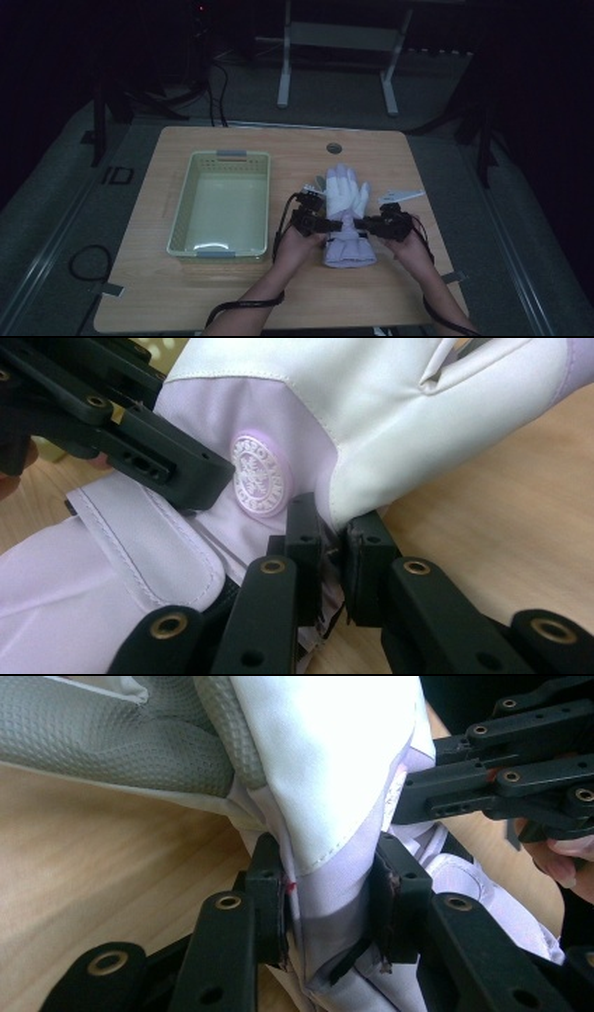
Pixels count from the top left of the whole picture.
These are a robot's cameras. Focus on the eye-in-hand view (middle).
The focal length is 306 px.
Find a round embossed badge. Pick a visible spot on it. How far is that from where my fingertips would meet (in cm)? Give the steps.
Where the fingertips would meet: pixel (320, 523), depth ≈ 11.2 cm
Round embossed badge: pixel (257, 477), depth ≈ 9.7 cm
Ahead = object depth − fingertip depth = 9.7 − 11.2 = -1.5 cm
Right of the fingertips ≈ -2.1 cm
Down from the fingertips ≈ -1.6 cm
Total distance = √(ahead² + right² + down²) = √((-1.5)² + (-2.1)² + (-1.6)²) = 3.0 cm
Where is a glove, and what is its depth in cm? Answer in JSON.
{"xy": [364, 415], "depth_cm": 8.3}
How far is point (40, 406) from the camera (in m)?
0.08
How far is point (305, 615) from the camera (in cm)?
7.9
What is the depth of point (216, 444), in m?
0.10
